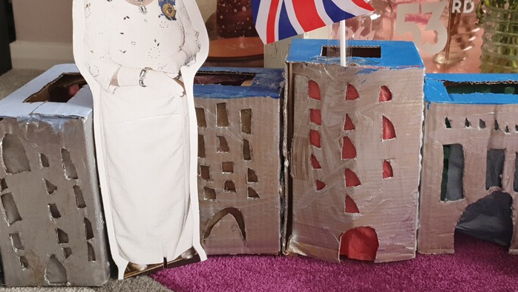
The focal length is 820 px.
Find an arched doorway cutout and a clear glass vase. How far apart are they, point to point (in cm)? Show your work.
Arched doorway cutout: at (490, 219), depth ≈ 105.2 cm
Clear glass vase: at (514, 41), depth ≈ 111.3 cm
Difference across the image ≈ 23.4 cm
Depth difference = 111.3 - 105.2 = 6.1 cm
Straight-line distance = √(difference across the image² + depth difference²) = √(23.4² + 6.1²) = 24.2 cm
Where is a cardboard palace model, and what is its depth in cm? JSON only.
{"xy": [355, 149], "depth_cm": 94.9}
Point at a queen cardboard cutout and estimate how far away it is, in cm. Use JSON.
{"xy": [139, 86], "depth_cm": 92.1}
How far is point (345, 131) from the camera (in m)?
0.943
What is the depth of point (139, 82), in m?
0.921
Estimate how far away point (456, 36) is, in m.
1.428
